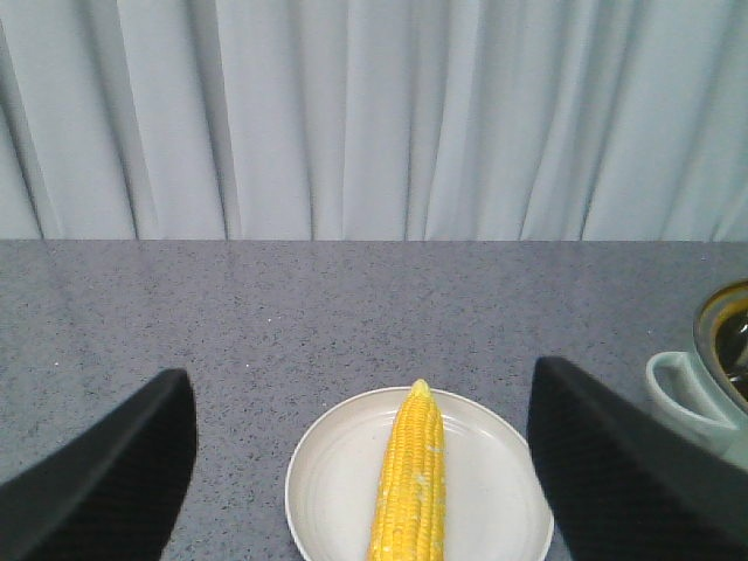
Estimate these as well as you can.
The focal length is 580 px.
Question: If I'm looking through this camera, how far away is the white plate? Reply in plain English.
Answer: The camera is 427 mm from the white plate.

Question: Compute the displacement from the fingertips to the corn in the end-effector frame. Reply in plain English.
Answer: Move 35 mm right, 224 mm down and 189 mm forward.

Question: Which way should you move, and how far in each direction, so you point directly at the white plate? Reply in plain English.
Answer: 105 mm right and 263 mm down.

